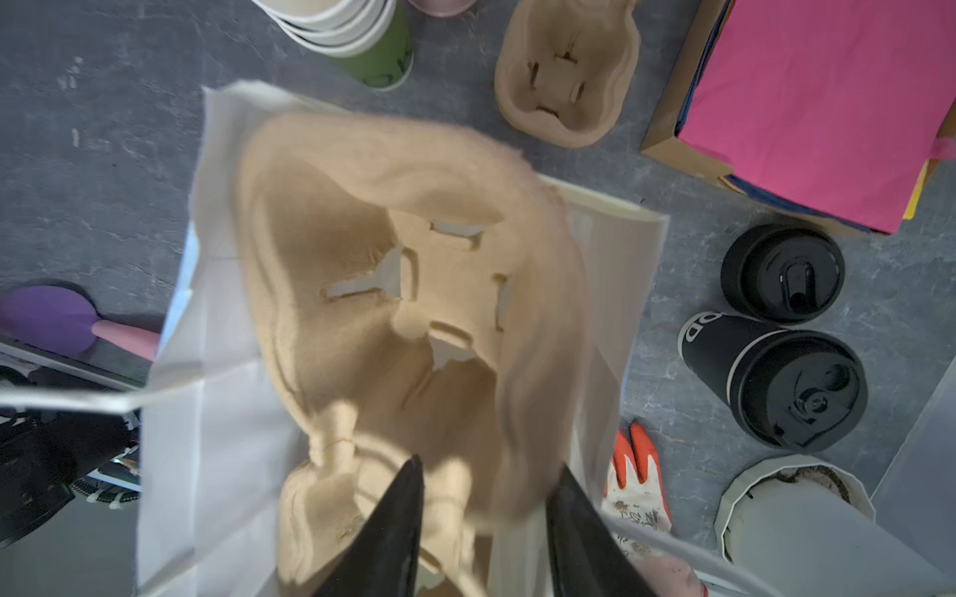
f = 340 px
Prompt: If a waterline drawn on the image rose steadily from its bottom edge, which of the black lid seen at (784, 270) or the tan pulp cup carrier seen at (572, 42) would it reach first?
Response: the black lid

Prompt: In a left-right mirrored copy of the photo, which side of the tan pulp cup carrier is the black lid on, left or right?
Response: left

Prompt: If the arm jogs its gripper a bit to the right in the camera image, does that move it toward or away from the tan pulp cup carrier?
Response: toward

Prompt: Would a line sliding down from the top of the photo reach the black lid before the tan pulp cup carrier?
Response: no

